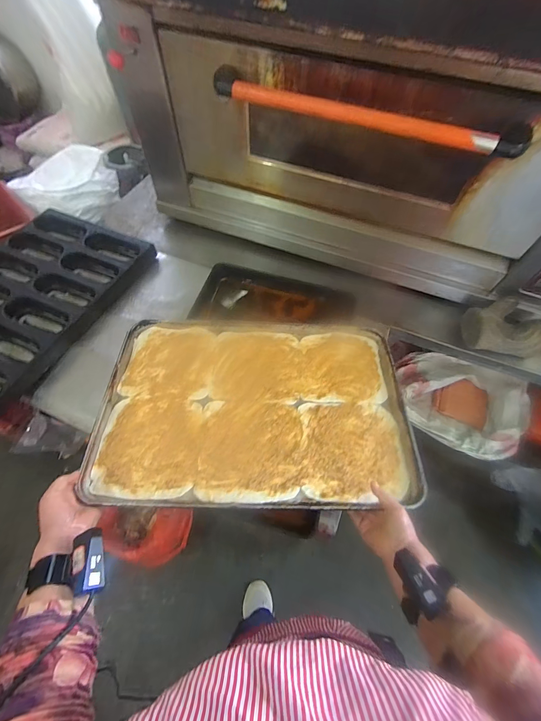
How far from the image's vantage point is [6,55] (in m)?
1.785

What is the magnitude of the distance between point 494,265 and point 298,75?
0.655m

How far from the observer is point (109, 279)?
83.7 centimetres

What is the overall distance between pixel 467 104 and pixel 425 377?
2.922ft

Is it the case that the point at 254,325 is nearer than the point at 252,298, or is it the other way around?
the point at 254,325

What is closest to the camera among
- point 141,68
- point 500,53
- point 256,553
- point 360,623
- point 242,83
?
point 500,53

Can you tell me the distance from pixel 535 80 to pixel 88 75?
1.867m

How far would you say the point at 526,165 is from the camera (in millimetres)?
617

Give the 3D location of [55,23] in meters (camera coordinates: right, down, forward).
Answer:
(-0.927, -1.456, 1.342)

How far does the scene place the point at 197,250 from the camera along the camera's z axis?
3.631ft

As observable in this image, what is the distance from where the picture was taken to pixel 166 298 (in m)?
0.905

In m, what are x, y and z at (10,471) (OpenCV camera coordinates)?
(-1.189, 0.507, 1.420)

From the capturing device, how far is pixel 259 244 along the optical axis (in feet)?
3.710

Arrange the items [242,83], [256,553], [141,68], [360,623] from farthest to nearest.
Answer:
[256,553], [360,623], [141,68], [242,83]

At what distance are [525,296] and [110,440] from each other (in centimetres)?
105.9

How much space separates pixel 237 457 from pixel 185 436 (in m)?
0.108

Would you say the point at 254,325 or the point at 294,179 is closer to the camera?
the point at 254,325

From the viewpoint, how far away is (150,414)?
23.99 inches

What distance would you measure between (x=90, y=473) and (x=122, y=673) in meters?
0.930

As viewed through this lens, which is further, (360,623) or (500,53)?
(360,623)

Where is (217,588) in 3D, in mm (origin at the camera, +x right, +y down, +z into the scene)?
(-198, 847, 1155)

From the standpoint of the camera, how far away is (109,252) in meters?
0.928

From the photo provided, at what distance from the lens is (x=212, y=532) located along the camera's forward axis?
1.212m
